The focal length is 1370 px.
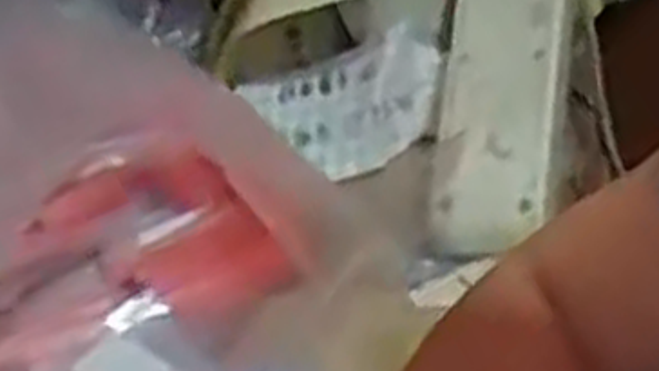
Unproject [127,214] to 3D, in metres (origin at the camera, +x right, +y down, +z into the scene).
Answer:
(-0.102, 0.015, 0.709)

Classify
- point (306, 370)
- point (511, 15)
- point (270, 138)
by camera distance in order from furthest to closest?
point (270, 138), point (511, 15), point (306, 370)

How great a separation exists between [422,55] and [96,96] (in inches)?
7.58

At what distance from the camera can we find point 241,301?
2.268 feet

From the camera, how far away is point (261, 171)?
773 millimetres

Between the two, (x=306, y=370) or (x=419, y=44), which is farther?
(x=419, y=44)

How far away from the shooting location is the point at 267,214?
2.368 ft

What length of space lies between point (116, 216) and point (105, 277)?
32 millimetres

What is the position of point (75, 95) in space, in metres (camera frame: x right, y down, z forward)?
(-0.145, -0.052, 0.801)

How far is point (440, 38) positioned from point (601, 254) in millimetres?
373

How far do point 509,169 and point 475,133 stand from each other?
2.5 cm

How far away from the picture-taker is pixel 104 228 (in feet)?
2.325

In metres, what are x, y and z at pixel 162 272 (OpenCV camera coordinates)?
(-0.083, 0.043, 0.691)

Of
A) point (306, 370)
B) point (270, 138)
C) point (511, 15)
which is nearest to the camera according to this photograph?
point (306, 370)

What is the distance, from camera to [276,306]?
0.685 m

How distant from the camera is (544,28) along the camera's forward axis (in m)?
0.719

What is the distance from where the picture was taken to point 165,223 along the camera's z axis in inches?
27.91

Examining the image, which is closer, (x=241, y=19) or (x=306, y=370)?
(x=306, y=370)

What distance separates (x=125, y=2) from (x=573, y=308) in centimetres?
53.3

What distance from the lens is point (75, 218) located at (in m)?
0.703

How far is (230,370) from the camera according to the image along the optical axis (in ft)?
2.130

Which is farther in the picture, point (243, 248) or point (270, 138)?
point (270, 138)

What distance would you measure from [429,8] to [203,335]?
22.6 cm
